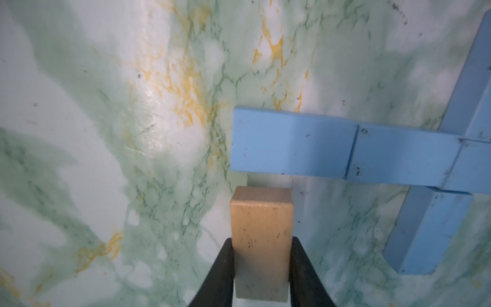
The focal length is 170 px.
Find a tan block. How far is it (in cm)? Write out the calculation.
Pixel: (261, 207)
Edge pixels: (232, 242), (291, 245)
Apparent size = √((291 - 232)² + (245 - 242)²) = 59 px
True size ≈ 2.7 cm
Depth = focal length · true size / apparent size = 170 · 2.7 / 59 = 7.8 cm
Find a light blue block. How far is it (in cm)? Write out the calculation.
Pixel: (398, 155)
Edge pixels: (401, 183), (406, 127)
Apparent size = √((406 - 401)² + (183 - 127)²) = 56 px
True size ≈ 3.0 cm
Depth = focal length · true size / apparent size = 170 · 3.0 / 56 = 9.1 cm
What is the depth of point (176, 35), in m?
0.080
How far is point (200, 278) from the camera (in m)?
0.123
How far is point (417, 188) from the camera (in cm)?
11.1
